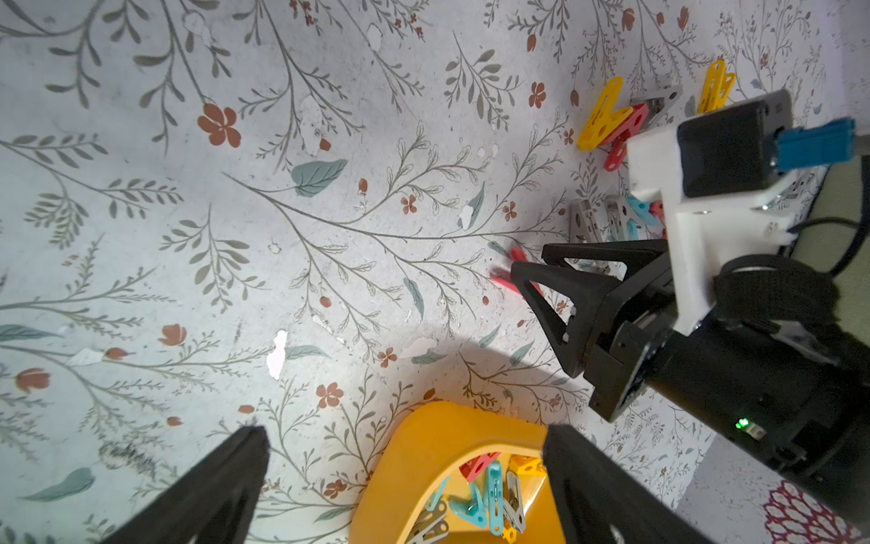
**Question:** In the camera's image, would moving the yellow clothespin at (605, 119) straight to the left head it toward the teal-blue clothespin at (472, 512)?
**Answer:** yes

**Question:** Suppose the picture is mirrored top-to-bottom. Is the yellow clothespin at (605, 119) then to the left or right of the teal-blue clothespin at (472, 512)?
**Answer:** right

